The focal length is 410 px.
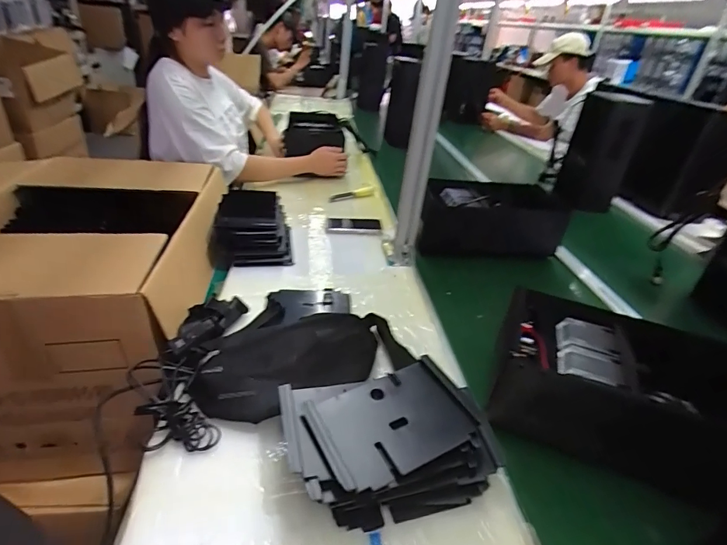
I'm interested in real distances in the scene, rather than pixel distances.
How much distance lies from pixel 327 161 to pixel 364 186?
157 mm

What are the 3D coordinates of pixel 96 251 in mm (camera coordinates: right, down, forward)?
(-486, -38, 744)

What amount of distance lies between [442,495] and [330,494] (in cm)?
13.1

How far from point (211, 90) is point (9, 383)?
96.4 cm

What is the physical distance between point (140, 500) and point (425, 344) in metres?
0.442

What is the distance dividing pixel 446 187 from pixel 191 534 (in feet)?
2.974

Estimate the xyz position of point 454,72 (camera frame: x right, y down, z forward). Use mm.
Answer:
(493, -1089, 2226)

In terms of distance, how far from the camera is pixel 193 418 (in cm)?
51.6

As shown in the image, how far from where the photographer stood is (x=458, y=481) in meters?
0.461

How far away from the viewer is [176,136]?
45.91 inches

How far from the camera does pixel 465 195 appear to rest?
3.465 ft

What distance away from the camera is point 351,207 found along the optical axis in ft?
3.830

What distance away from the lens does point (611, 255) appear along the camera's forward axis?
137.1 cm

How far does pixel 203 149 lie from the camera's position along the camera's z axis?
1.161 metres

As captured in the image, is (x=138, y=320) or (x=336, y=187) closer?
(x=138, y=320)

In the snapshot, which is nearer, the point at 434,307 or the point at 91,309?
the point at 91,309

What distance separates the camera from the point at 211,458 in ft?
1.622

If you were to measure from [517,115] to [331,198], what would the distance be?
183.2 cm

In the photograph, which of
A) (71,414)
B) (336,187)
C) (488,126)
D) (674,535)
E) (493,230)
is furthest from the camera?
(488,126)

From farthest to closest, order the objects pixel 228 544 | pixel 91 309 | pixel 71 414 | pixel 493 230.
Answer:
pixel 493 230 → pixel 71 414 → pixel 91 309 → pixel 228 544

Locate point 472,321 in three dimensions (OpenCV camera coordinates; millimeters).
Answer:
(215, 97, 811)

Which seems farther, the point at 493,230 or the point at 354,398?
the point at 493,230

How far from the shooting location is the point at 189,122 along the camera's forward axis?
1125 millimetres
